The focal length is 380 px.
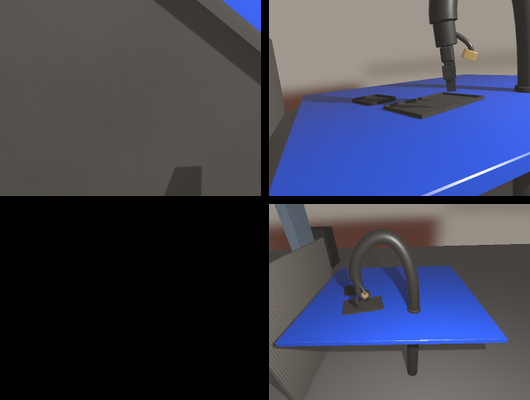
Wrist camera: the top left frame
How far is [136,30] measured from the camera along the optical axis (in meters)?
0.132

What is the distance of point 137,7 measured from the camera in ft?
0.419

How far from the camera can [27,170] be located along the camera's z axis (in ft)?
0.555

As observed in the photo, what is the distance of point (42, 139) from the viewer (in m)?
0.160

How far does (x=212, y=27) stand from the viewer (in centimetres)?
12.7

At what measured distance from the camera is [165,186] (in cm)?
16.3
